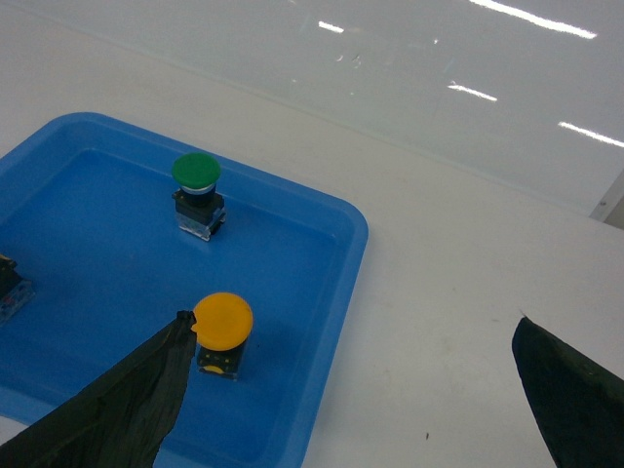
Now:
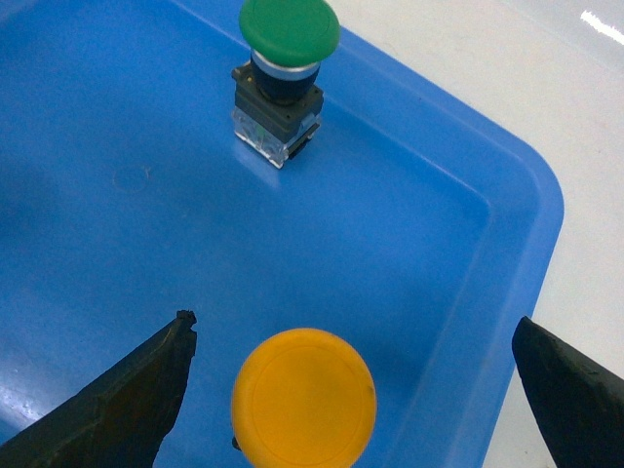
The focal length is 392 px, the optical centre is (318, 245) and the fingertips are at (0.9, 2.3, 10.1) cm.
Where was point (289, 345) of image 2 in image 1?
[211, 299]
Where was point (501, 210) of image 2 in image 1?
[340, 238]
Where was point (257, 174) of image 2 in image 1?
[195, 246]
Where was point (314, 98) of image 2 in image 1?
[218, 200]
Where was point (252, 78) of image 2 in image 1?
[183, 196]
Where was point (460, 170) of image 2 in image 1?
[314, 222]
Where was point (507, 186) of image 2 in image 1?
[340, 225]
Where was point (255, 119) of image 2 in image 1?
[189, 216]
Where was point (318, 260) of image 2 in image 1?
[239, 286]
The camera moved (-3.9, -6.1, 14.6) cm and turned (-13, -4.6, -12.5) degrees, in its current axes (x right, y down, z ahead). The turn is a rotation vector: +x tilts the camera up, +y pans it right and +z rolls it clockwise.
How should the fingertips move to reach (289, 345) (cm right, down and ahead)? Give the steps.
In image 1: (211, 299)
Lens distortion: small
With the camera's turn undone = (211, 299) rotated by (13, 4.6, 12.5) degrees = (245, 189)
Disparity in y = 189 − 345 = -156 px
Pixels from centre = 189 − 245 = -56 px
Depth = (focal length × move down − pixels from centre × move ahead) ÷ disparity = (392 × (-6.1) − (-56) × 14.6) ÷ (-156) = (-2391.2 − (-817.6)) ÷ (-156) = -1573.6 ÷ (-156) = 10.1 cm
Right of the camera = (x − centre x) × depth ÷ focal length = (289 − 318) × 10.1 ÷ 392 = -0.7 cm
Down from the camera = (y − centre y) × depth ÷ focal length = (345 − 245) × 10.1 ÷ 392 = 2.6 cm
From the fingertips = (right, down, depth) − fingertips = (-0.7, 2.6, 10.1) − (0.9, 2.3, 10.1) = (-1.6, 0.3, 0.0) cm
Would closing now pinch that exact spot? yes
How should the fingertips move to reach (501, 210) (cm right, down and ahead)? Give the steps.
In image 1: (340, 238)
Lens distortion: small
With the camera's turn undone = (340, 238) rotated by (13, 4.6, 12.5) degrees = (384, 156)
Disparity in x = 384 − 501 = -117 px
Pixels from centre = 384 − 318 = 66 px
Depth = (focal length × move right − pixels from centre × move ahead) ÷ disparity = (392 × (-3.9) − 66 × 14.6) ÷ (-117) = (-1528.8 − 963.6) ÷ (-117) = -2492.4 ÷ (-117) = 21.3 cm
Right of the camera = (x − centre x) × depth ÷ focal length = (501 − 318) × 21.3 ÷ 392 = 9.9 cm
Down from the camera = (y − centre y) × depth ÷ focal length = (210 − 245) × 21.3 ÷ 392 = -1.9 cm
From the fingertips = (right, down, depth) − fingertips = (9.9, -1.9, 21.3) − (0.9, 2.3, 10.1) = (9.0, -4.2, 11.2) cm
Would closing now pinch that exact spot? no
